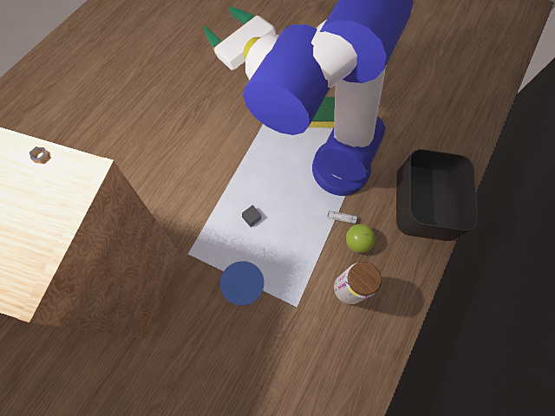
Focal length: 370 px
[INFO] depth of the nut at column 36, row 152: 41.2 cm
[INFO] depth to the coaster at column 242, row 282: 80.0 cm
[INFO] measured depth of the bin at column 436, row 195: 91.2 cm
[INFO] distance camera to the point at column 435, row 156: 88.3 cm
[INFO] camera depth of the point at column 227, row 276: 80.3 cm
